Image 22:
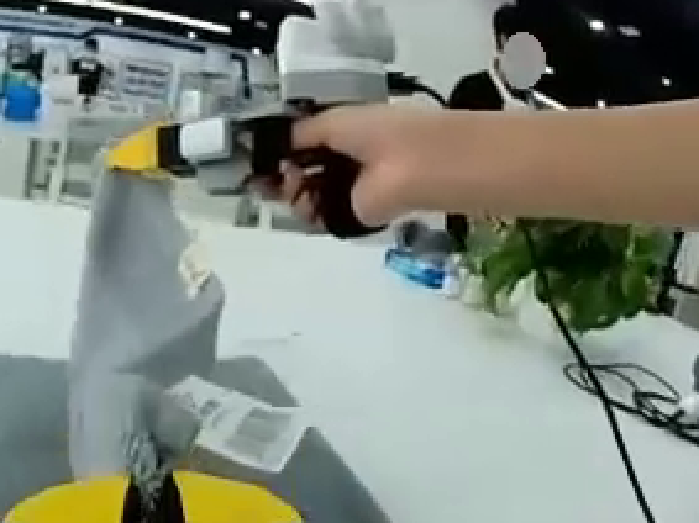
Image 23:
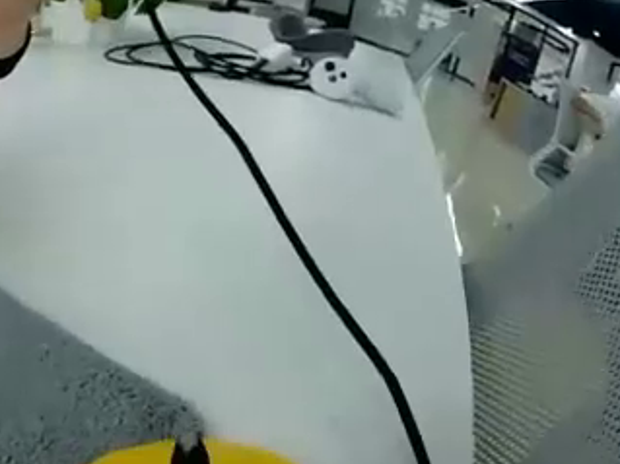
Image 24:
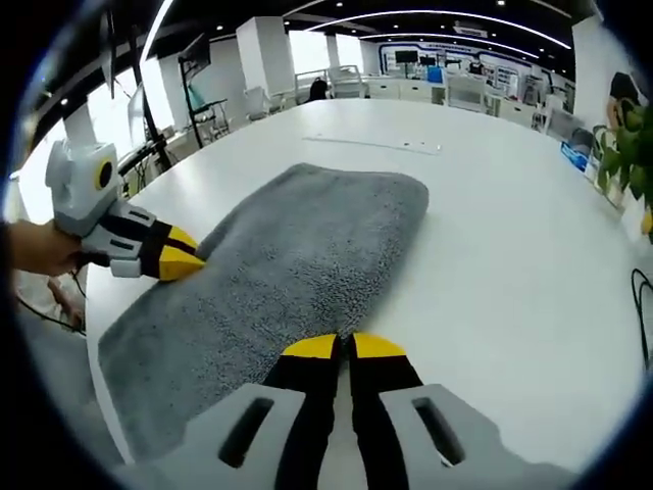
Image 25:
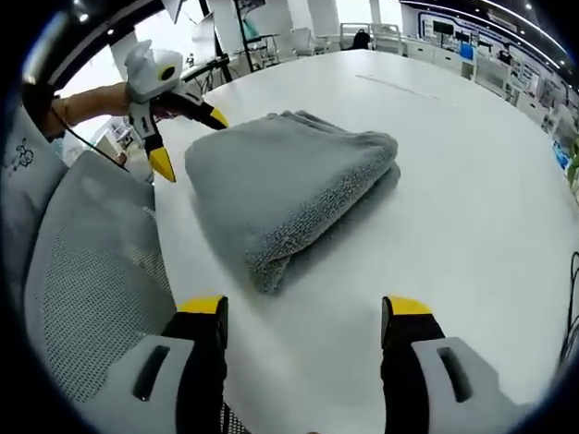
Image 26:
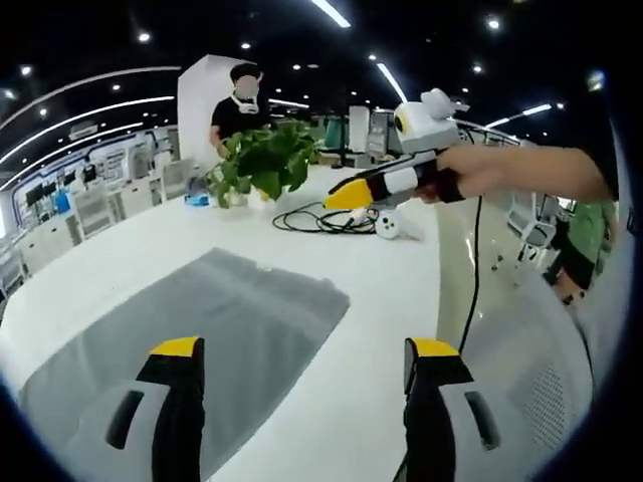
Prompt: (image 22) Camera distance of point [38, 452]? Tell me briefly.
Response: Approximately 0.29 m.

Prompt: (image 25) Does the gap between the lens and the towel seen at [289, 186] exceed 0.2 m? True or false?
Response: false

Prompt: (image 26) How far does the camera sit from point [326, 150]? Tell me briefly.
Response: Maybe 1.70 m.

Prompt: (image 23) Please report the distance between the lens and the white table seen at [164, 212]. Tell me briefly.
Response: That's 0.22 m.

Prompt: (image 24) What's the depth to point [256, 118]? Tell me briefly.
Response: 2.77 m.

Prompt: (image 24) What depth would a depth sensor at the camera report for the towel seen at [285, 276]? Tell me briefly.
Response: Maybe 0.15 m.

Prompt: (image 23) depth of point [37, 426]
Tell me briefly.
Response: It's 0.10 m away.

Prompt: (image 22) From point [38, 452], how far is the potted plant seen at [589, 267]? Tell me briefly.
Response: About 0.82 m apart.

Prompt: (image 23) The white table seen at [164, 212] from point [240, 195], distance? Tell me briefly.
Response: Roughly 0.06 m.

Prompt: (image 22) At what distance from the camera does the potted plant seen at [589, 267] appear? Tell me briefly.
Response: That's 0.82 m.

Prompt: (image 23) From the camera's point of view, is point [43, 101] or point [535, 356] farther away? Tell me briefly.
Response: It would be point [43, 101].

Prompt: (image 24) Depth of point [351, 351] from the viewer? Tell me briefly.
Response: Looks like 0.10 m.

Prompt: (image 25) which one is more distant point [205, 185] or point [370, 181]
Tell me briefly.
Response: Point [205, 185] is more distant.

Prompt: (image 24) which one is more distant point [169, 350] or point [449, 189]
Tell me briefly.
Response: Probably point [449, 189].

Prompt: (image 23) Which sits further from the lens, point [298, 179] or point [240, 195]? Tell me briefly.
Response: Point [298, 179] sits farther back.

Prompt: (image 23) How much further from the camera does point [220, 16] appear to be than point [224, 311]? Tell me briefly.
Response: About 1.04 m further away.

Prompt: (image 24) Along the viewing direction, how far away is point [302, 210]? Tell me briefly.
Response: Roughly 0.20 m.

